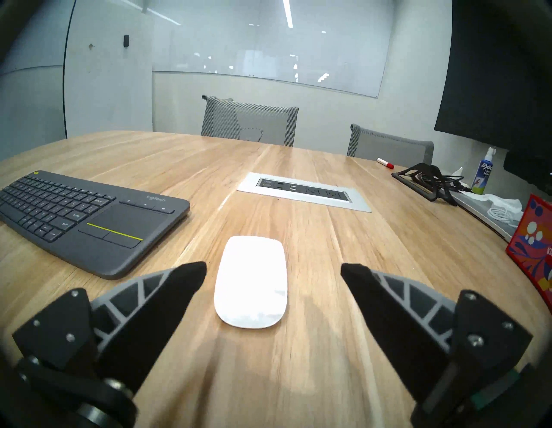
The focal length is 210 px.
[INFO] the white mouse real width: 61 mm.
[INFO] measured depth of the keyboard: 197 mm.
